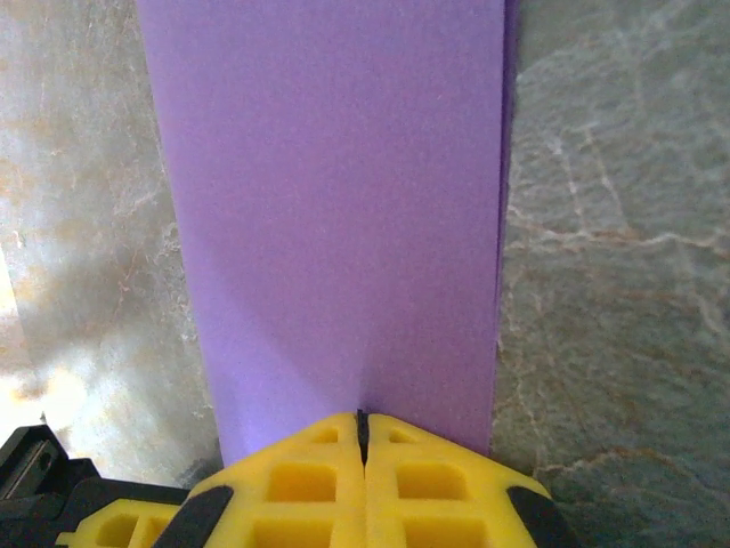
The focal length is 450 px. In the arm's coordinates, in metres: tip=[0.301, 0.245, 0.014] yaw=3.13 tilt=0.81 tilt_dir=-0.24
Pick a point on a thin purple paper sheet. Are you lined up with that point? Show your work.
Thin purple paper sheet: pixel (335, 131)
Going straight down, the gripper lands at: (374, 436)
Error right in the picture ≈ -0.009 m
Error up in the picture ≈ 0.061 m
Picture right, in the arm's axes = (cos(yaw), sin(yaw)) = (cos(3.13), sin(3.13)) = (-1.000, 0.012)
Picture up, in the arm's axes = (-sin(yaw), cos(yaw)) = (-0.012, -1.000)
Move = error right × picture right + error up × picture up = -0.009 × (-1.000, 0.012) + 0.061 × (-0.012, -1.000) = (0.008, -0.061) m
New position = tip + move = (0.301, 0.245) + (0.008, -0.061) = (0.309, 0.184) m
Distance to move = √(0.008² + (-0.061)²) = 0.062 m
Lined up (within 0.02 m)? 0.062 ≥ 0.02, so no
